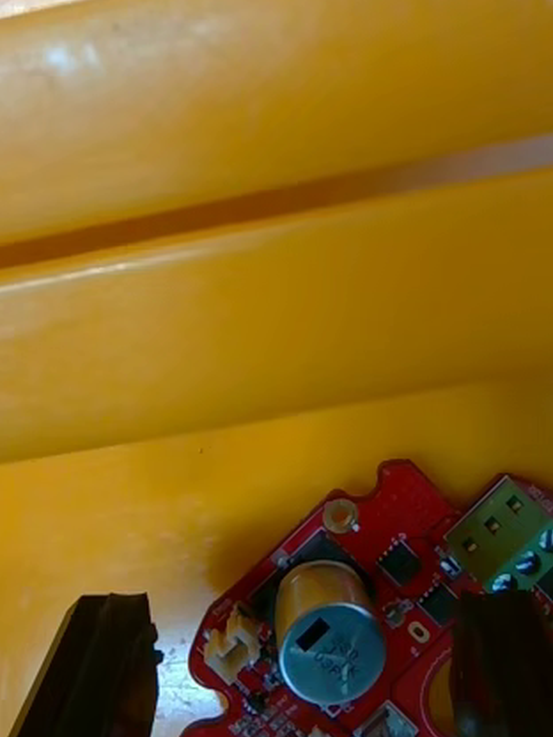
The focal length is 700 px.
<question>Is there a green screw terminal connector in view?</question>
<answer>Yes, there is.</answer>
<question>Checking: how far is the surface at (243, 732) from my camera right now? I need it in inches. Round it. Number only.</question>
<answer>5</answer>
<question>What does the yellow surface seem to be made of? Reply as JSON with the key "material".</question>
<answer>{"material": "plastic"}</answer>
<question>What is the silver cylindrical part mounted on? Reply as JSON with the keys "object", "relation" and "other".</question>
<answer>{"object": "silver cylindrical part", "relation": "on", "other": "red circuit board"}</answer>
